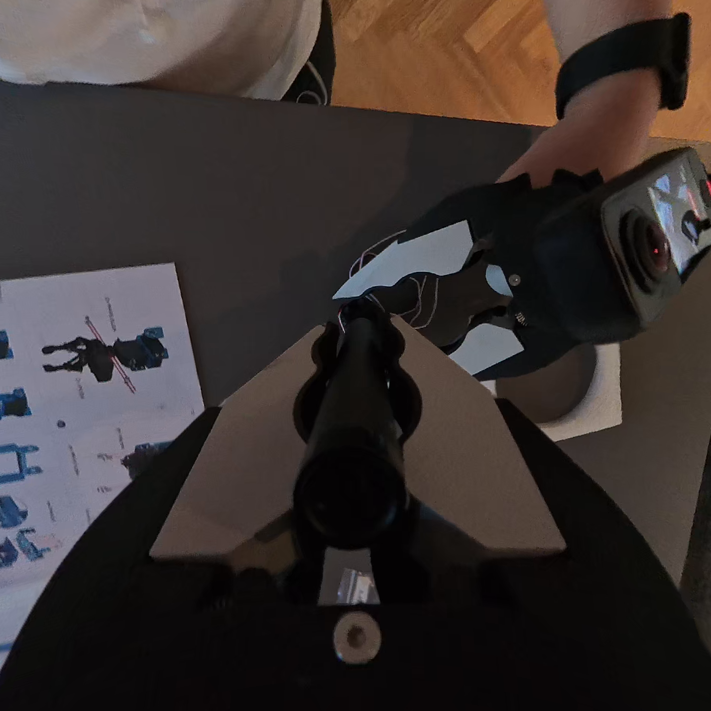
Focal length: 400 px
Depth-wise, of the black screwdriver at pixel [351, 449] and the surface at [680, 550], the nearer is the black screwdriver at pixel [351, 449].
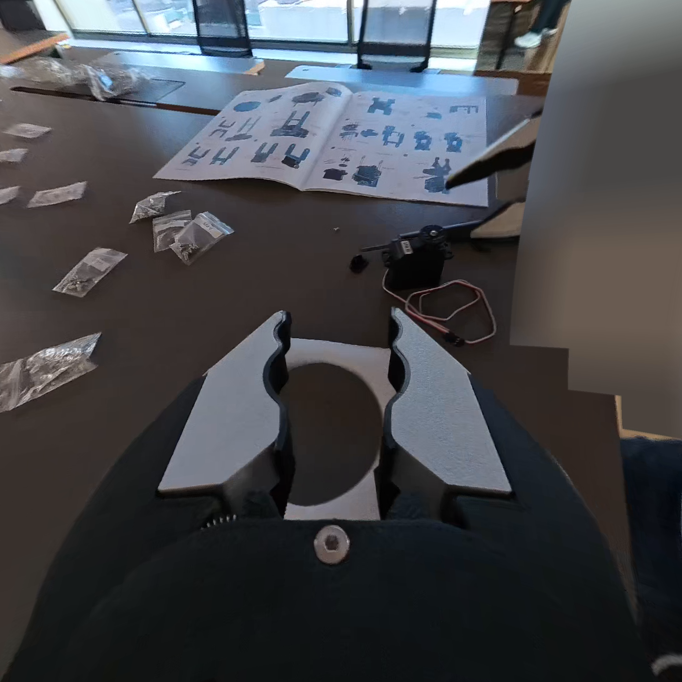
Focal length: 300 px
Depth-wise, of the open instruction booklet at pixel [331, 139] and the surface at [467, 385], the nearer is the surface at [467, 385].
